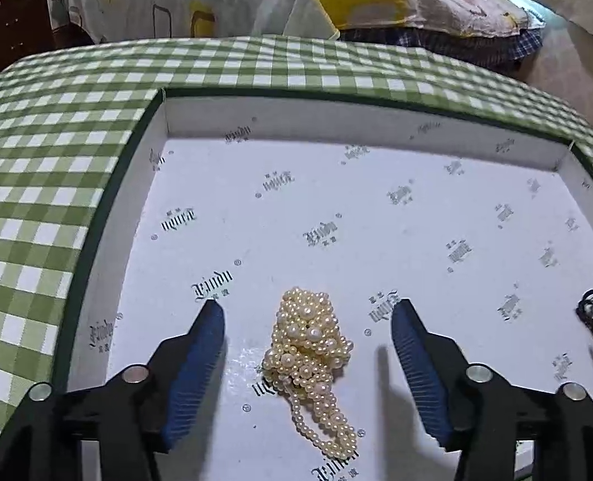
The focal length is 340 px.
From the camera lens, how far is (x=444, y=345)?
0.286ft

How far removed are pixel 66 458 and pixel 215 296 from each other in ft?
0.315

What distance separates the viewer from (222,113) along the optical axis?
0.196m

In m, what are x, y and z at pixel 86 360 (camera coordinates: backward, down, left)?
(-0.100, 0.043, 0.074)

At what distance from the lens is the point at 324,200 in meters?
0.184

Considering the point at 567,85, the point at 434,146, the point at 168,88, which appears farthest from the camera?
the point at 567,85

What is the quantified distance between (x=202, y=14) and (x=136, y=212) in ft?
1.648

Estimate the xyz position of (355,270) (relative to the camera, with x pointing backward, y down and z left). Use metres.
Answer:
(-0.160, 0.014, -0.027)

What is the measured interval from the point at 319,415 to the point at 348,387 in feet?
0.060

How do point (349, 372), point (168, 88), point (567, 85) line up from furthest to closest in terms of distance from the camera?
point (567, 85) > point (168, 88) > point (349, 372)

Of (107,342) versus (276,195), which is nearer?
(107,342)

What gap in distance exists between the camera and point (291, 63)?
0.287m

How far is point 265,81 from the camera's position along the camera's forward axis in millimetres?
263

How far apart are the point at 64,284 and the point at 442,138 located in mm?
249

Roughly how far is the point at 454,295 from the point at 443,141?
0.401 ft

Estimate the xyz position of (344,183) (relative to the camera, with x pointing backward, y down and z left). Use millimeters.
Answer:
(-194, -33, -27)

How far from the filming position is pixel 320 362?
0.385 ft

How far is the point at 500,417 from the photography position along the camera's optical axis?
0.058 meters

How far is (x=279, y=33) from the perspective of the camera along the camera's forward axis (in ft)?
1.282

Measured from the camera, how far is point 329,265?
0.524 ft

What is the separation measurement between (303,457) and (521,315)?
13.0 cm

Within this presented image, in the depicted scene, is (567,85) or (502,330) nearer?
(502,330)

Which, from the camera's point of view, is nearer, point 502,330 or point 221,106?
point 502,330
